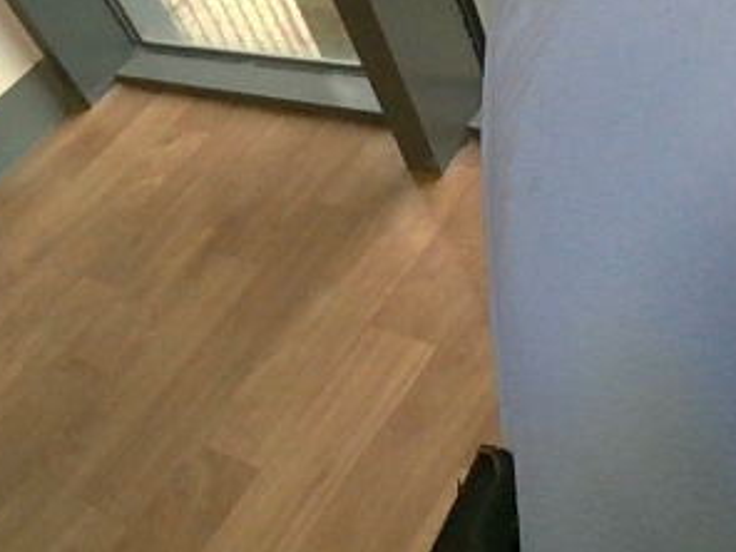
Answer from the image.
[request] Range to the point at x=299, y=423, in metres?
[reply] 1.030
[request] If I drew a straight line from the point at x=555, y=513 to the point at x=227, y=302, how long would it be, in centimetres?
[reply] 115.1
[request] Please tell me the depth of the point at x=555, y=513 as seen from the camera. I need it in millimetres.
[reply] 79
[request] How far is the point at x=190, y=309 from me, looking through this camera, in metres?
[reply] 1.234
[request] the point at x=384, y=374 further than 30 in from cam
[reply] yes
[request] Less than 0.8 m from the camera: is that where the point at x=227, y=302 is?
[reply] no
